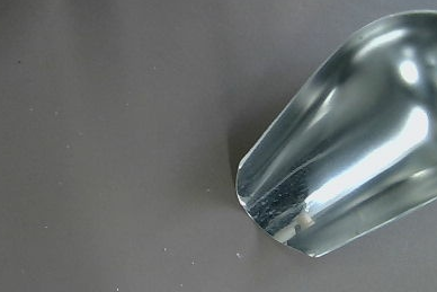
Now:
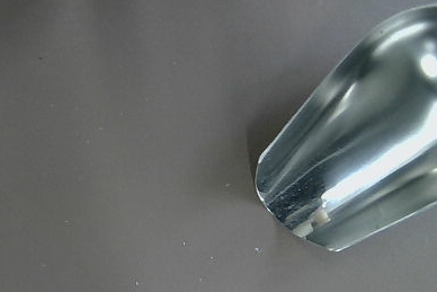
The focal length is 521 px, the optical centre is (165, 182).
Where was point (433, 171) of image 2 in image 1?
[412, 177]
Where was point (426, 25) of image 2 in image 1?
[405, 31]
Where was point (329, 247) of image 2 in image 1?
[309, 253]
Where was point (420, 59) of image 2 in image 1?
[399, 65]
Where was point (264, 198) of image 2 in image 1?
[245, 204]
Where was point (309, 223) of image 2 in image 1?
[291, 227]
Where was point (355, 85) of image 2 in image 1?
[335, 90]
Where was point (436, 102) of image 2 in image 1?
[415, 107]
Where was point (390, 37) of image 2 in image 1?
[369, 43]
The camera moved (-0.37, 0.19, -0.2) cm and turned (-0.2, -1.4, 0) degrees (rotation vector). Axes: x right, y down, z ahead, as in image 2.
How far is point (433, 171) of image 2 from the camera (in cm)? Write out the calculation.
Match in image 1: (412, 177)
Lens distortion: small
With the camera's turn undone = (412, 177) rotated by (0.2, 1.4, 0) degrees = (428, 175)
Shift in x = 428 - 433 = -5 px, too small to triangulate
Estimated depth ≈ 28.1 cm
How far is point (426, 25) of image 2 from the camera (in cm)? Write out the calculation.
Match in image 1: (405, 31)
Lens distortion: small
With the camera's turn undone = (405, 31) rotated by (0.2, 1.4, 0) degrees = (421, 27)
Shift in x = 421 - 426 = -5 px, too small to triangulate
Estimated depth ≈ 26.6 cm
